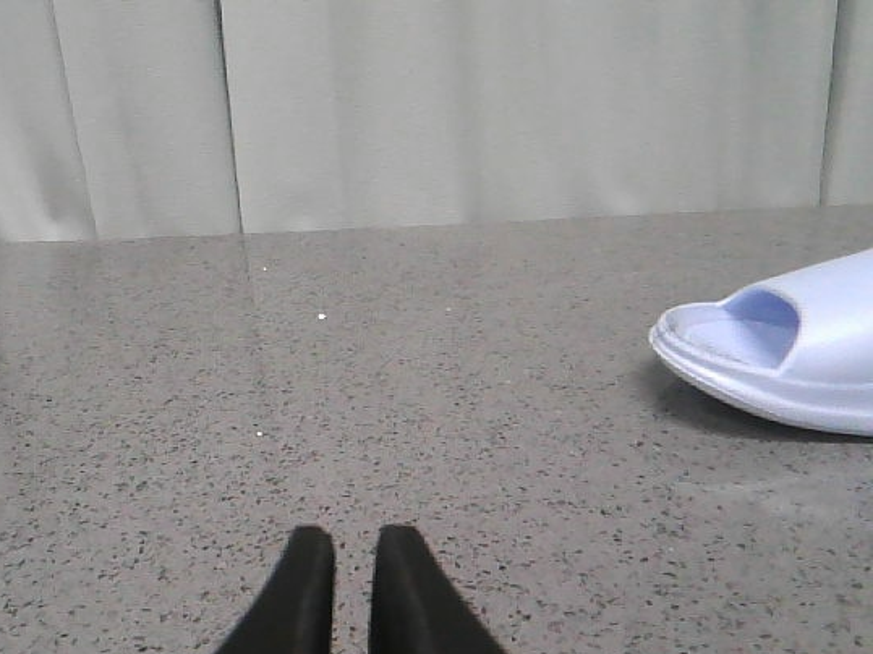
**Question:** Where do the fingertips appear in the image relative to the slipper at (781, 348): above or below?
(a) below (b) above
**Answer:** a

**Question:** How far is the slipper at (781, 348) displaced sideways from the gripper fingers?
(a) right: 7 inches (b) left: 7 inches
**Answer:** a

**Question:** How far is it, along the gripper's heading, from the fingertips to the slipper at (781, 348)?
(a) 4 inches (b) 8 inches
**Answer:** b

